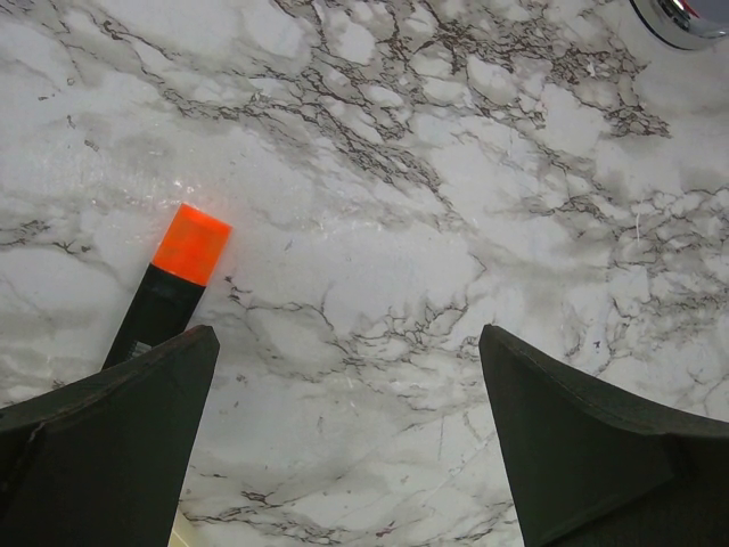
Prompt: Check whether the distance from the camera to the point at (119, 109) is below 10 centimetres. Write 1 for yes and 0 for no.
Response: 0

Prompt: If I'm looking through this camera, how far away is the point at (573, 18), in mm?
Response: The camera is 297 millimetres from the point at (573, 18).

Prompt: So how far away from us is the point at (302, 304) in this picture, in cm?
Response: 24.8 centimetres from the camera.

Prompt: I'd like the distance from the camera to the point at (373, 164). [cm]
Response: That's 25.6 centimetres.

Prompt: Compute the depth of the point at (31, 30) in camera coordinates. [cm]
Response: I'd estimate 19.4 centimetres.

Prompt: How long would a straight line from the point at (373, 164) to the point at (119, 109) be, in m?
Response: I get 0.130 metres.

